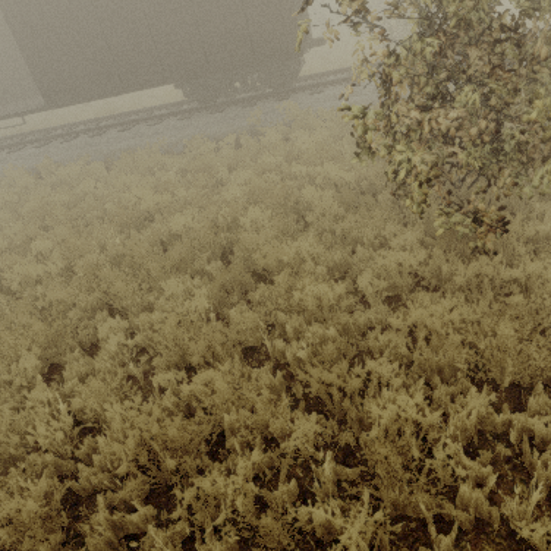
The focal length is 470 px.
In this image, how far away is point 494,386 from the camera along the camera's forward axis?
4.40 m

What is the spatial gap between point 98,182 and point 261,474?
943 cm

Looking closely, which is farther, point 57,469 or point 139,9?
point 139,9

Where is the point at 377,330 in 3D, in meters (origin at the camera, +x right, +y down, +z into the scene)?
(1.16, 0.62, 5.22)

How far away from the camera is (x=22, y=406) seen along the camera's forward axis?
18.1 feet

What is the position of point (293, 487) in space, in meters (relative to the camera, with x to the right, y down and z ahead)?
(0.16, 1.74, 3.85)

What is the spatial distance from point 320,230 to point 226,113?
817cm

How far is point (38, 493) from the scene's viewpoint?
3917 mm

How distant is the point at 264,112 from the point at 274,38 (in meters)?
1.95

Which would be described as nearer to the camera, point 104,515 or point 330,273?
point 104,515

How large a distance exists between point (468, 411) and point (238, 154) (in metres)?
8.39

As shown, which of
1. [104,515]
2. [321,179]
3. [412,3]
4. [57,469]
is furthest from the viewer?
[321,179]

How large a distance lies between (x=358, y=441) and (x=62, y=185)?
1121 centimetres

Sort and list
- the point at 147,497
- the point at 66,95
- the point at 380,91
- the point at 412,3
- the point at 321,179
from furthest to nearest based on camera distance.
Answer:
the point at 66,95 > the point at 321,179 > the point at 412,3 > the point at 380,91 > the point at 147,497

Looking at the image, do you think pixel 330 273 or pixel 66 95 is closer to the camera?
pixel 330 273

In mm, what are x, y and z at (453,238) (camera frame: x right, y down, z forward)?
(2292, -481, 5899)

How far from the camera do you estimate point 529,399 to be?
3.88 metres

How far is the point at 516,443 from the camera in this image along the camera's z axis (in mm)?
3827

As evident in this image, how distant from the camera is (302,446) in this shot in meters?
4.07

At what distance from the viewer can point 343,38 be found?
24649 mm

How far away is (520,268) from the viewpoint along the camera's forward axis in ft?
16.1

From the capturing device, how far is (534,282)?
488 cm

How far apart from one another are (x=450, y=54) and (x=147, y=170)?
28.9 feet
